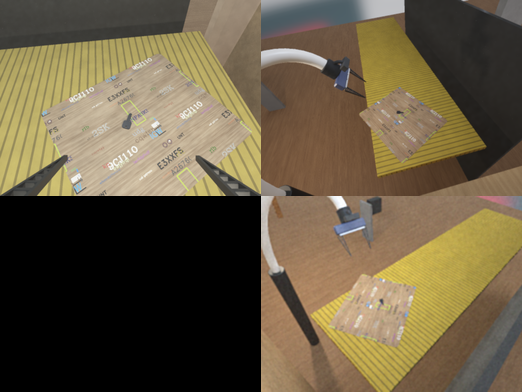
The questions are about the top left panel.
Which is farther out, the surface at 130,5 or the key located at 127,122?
the surface at 130,5
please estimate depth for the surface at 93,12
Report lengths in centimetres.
70 centimetres
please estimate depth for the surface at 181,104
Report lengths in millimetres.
447 millimetres
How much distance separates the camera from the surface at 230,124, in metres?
0.41 metres
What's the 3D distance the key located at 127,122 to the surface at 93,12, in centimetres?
52 centimetres
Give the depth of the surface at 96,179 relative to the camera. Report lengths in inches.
14 inches
